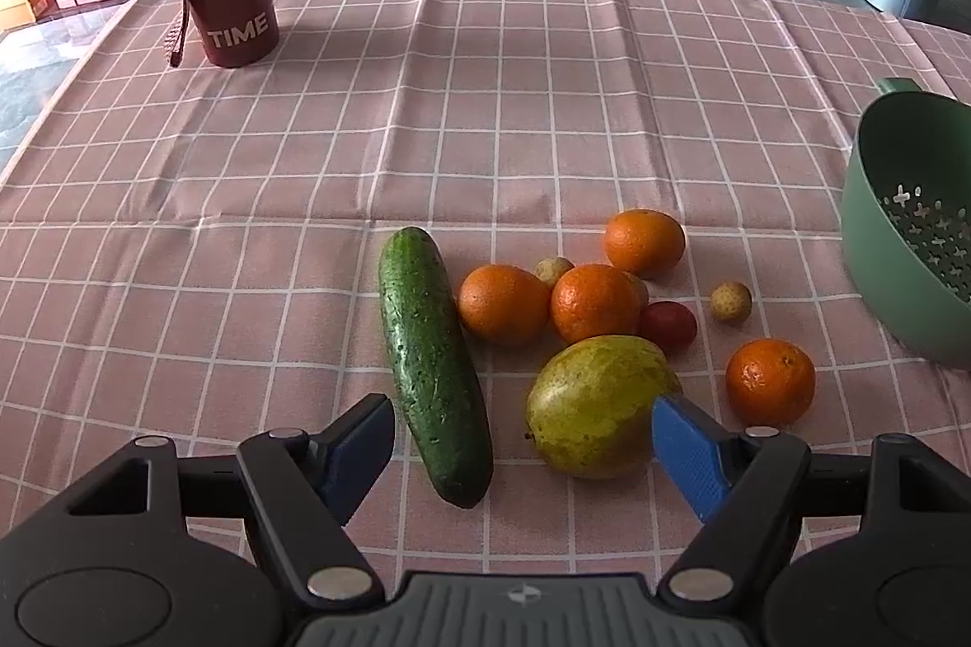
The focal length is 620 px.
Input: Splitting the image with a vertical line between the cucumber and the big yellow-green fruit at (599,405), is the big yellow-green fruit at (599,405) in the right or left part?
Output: right
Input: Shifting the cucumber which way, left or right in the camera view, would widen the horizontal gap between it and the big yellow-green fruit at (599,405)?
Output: left
